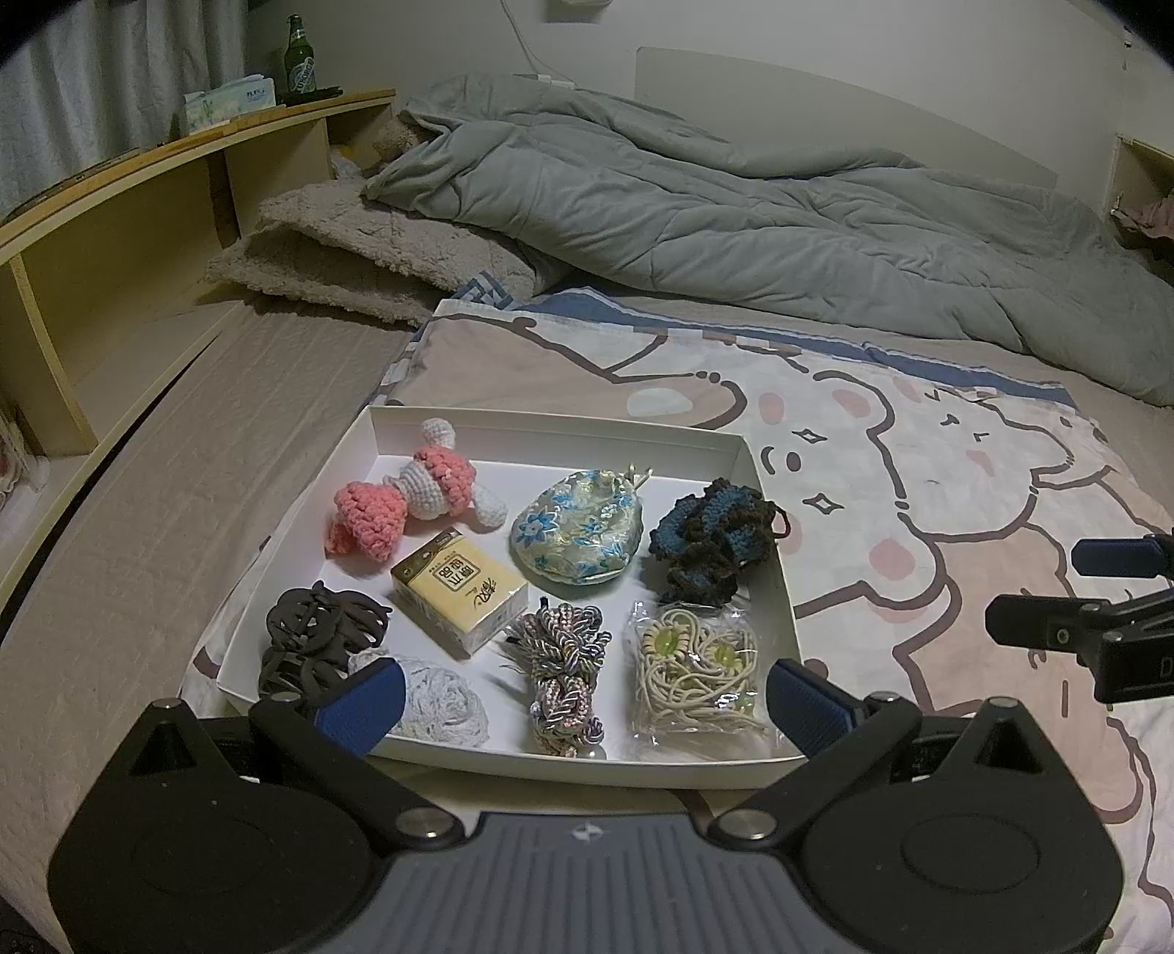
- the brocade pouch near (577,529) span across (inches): 3.4
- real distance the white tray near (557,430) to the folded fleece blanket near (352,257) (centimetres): 45.8
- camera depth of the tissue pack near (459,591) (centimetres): 31.6
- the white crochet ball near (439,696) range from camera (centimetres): 25.4
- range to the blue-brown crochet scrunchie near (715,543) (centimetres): 32.0
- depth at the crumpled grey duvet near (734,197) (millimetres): 748
